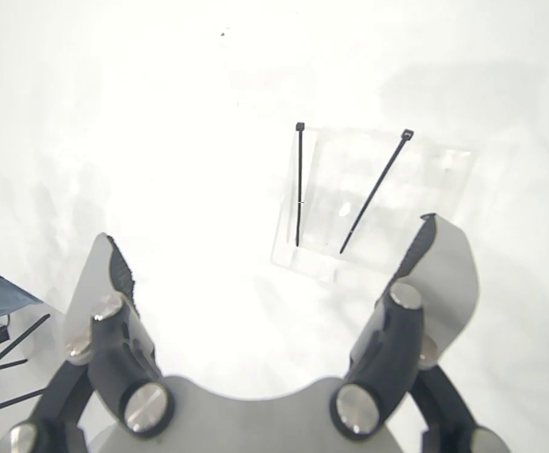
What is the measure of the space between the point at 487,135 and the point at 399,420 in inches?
8.15

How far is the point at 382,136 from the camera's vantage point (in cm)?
18.4

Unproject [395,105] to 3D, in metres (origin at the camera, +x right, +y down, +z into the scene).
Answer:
(0.078, -0.079, 0.178)

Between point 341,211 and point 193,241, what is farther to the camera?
point 193,241

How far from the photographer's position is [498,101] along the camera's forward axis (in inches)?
6.24

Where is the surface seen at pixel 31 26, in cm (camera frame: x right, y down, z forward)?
(-28.3, -23.4, 29.7)

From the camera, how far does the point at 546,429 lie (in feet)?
0.590

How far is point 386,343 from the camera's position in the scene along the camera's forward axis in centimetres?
6.9

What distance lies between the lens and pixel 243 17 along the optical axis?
200 millimetres

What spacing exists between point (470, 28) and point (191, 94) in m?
0.197

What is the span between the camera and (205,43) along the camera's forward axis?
8.53 inches

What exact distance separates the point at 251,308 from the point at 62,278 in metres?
0.310

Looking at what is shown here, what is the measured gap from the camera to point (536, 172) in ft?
0.522

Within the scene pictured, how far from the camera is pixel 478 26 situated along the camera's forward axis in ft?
0.504

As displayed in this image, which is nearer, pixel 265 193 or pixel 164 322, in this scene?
pixel 265 193

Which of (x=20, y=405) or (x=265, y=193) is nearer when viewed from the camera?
(x=265, y=193)

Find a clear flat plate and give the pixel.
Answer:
(445,173)

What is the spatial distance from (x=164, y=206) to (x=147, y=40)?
0.500ft
